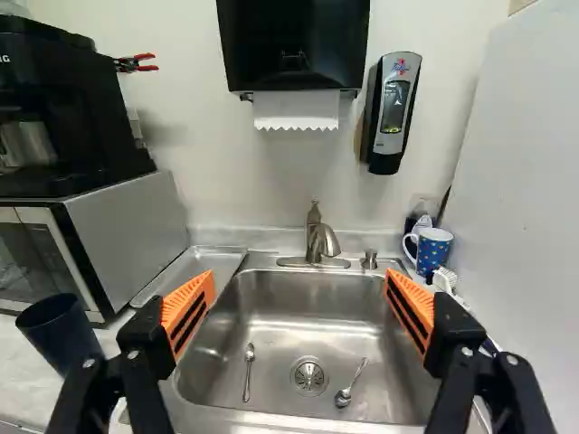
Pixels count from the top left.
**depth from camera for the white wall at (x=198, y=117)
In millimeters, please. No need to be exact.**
703 mm

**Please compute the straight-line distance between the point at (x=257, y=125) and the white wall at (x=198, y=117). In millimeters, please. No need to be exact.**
311 mm

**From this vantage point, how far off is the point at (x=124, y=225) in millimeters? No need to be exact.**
549 mm

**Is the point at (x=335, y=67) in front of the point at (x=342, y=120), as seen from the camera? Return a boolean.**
true

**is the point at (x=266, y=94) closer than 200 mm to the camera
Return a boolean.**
false

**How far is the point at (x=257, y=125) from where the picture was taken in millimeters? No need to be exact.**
521 mm

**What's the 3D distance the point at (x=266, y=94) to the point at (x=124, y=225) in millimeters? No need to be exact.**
480 mm

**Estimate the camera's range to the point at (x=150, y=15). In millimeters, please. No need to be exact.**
593 mm

